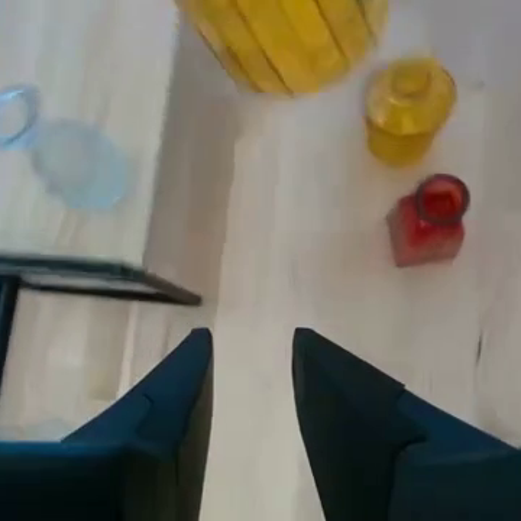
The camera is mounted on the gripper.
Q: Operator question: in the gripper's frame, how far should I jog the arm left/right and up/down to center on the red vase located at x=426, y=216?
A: right by 146 mm, then down by 26 mm
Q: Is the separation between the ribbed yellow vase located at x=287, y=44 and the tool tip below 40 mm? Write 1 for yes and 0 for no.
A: 0
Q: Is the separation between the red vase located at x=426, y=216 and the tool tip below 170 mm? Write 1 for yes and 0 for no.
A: 0
